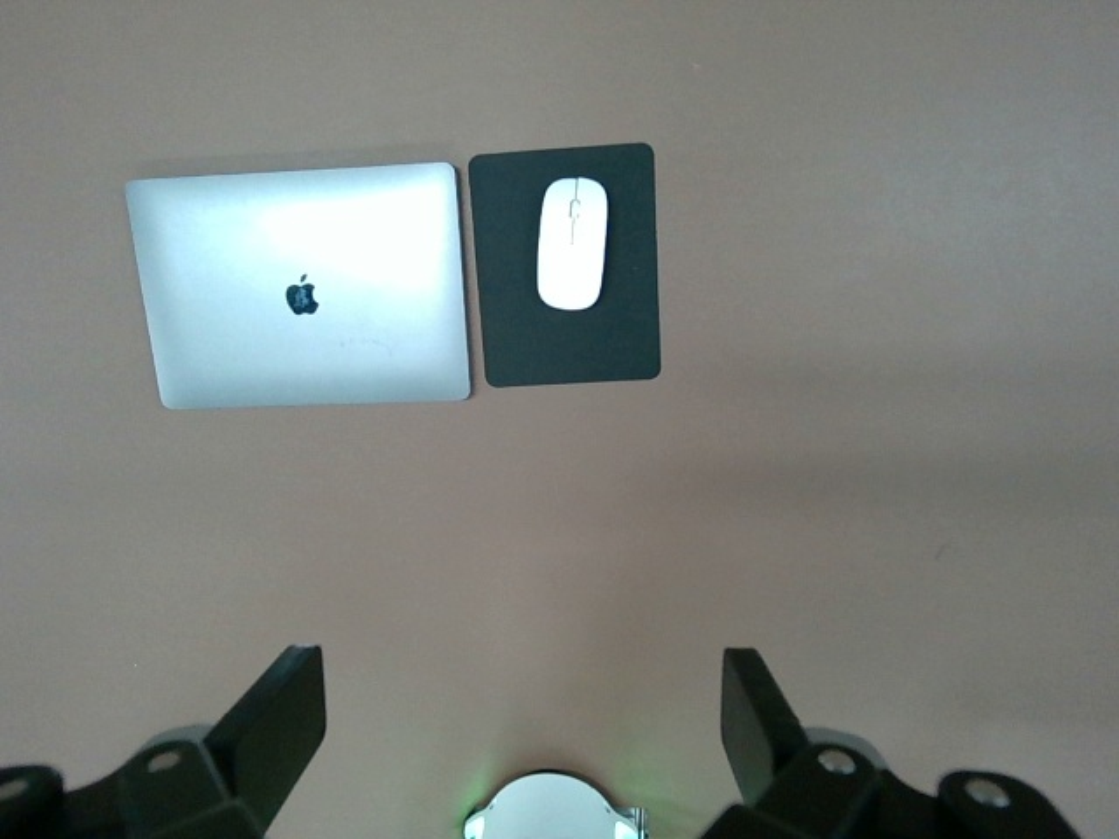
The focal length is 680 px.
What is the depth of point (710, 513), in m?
0.659
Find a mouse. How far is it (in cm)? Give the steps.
Position in the image: (577, 208)
Edge pixels: (567, 310), (577, 178)
Span in pixels = √((577 - 567)² + (310 - 178)²) = 132 px
Actual span ≈ 11.4 cm
Depth = focal length · actual span / span in pixels = 680 · 11.4 / 132 = 58.7 cm
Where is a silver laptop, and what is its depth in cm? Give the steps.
Position in the image: (298, 287)
Edge pixels: (144, 298), (462, 280)
Span in pixels = √((462 - 144)² + (298 - 280)²) = 319 px
Actual span ≈ 30.4 cm
Depth = focal length · actual span / span in pixels = 680 · 30.4 / 319 = 64.8 cm
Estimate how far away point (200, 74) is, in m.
0.591
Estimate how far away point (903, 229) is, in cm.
59.5
